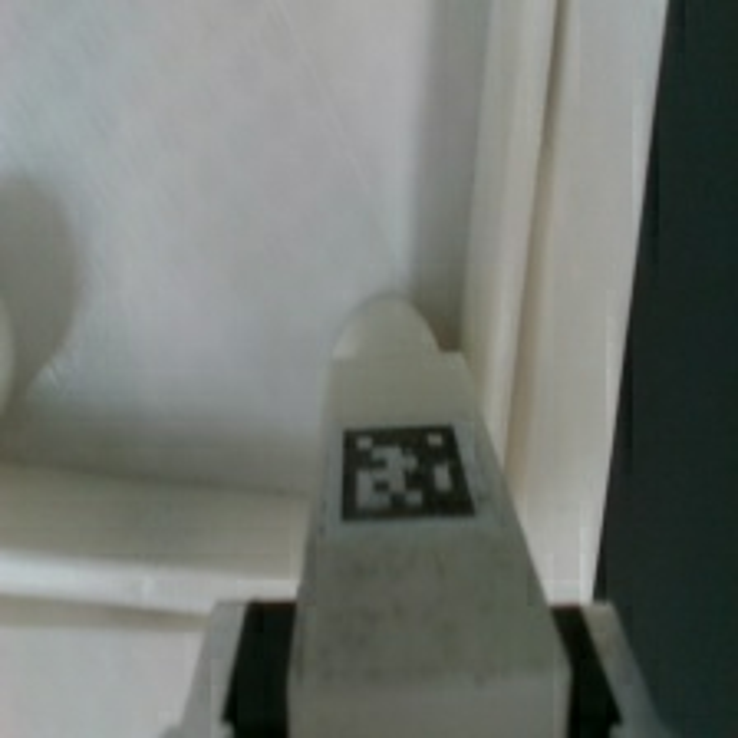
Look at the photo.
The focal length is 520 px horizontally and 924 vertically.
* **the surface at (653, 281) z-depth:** 147 mm
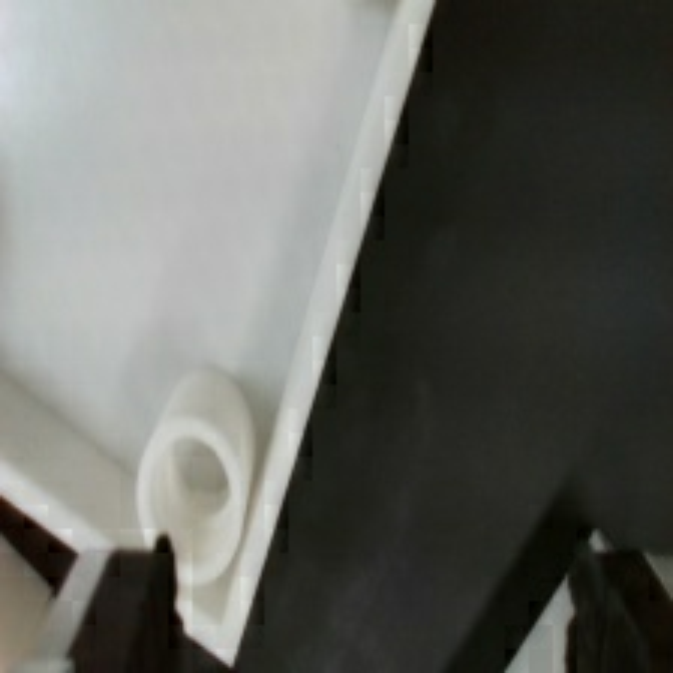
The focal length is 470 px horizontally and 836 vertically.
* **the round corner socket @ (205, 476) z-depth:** 177 mm
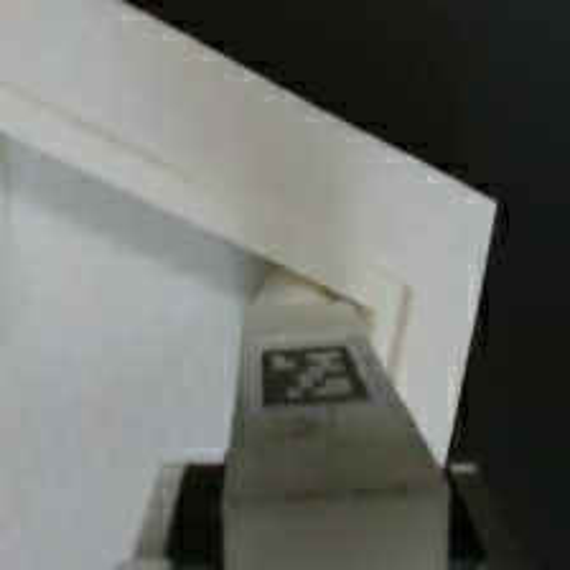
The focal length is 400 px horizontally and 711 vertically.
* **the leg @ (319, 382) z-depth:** 76 mm
